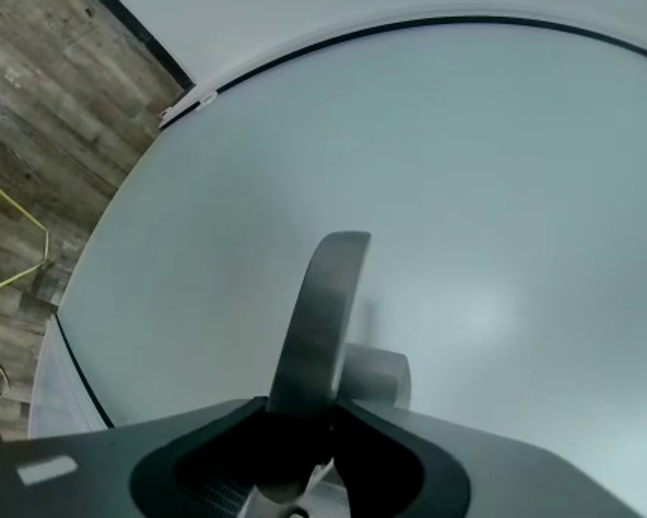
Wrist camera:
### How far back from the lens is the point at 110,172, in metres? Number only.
0.609

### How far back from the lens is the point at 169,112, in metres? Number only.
0.723

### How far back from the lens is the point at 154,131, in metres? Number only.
0.728

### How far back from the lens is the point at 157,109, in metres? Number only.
0.716

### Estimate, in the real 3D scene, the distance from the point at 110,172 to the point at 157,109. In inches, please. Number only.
12.8

